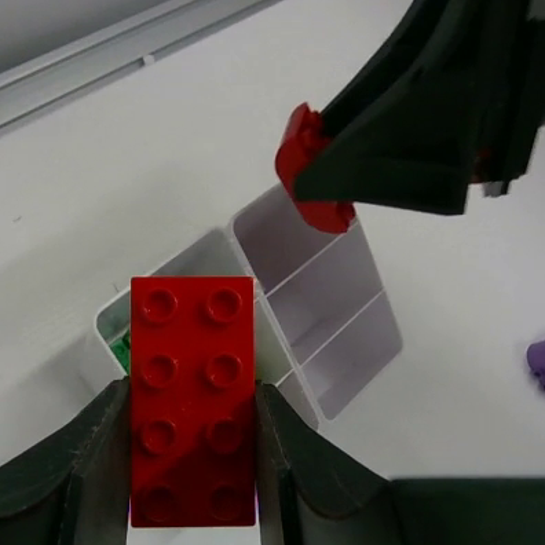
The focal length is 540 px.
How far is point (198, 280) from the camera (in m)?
0.135
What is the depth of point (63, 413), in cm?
38.1
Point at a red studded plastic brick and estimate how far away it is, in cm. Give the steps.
Position in the image: (191, 330)
Edges: (192, 278), (192, 526)
Apparent size = 526 - 278 = 248 px
Physical size: about 6.0 cm
Depth = focal length * physical size / apparent size = 540 * 6.0 / 248 = 13.1 cm
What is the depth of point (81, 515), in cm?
8.3
